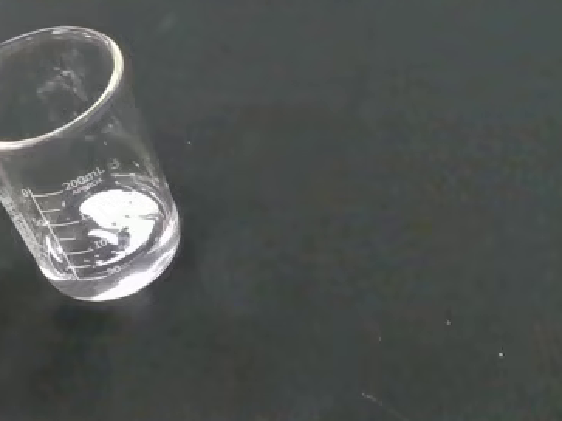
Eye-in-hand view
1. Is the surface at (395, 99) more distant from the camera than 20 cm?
yep
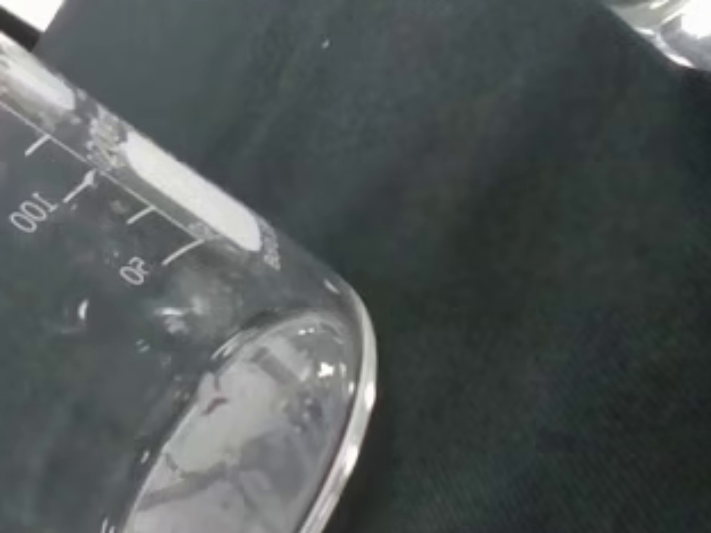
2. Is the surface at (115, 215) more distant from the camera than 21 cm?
nope
